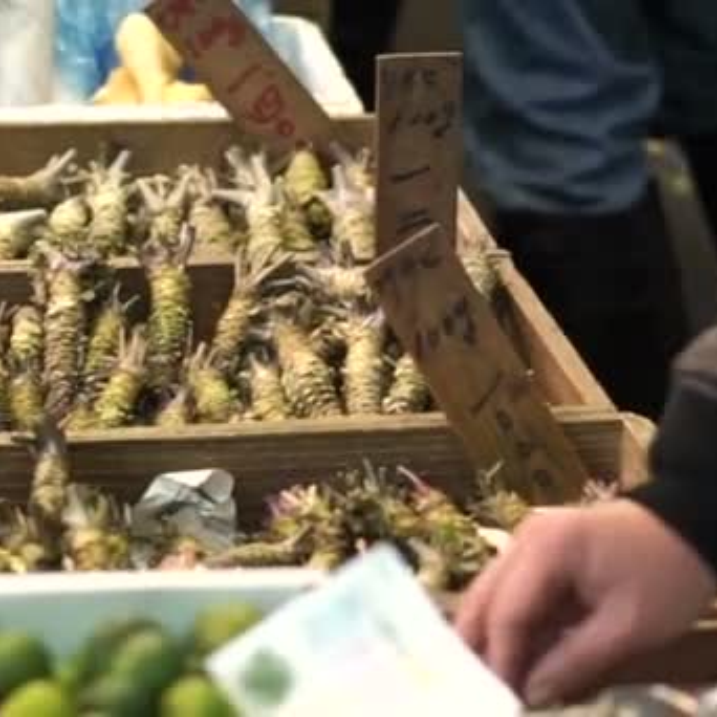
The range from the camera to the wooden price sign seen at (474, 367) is 2.14 meters.
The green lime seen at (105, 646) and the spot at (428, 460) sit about 0.43 meters from each other.
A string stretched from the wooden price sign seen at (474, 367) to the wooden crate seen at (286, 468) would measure 0.13 meters.
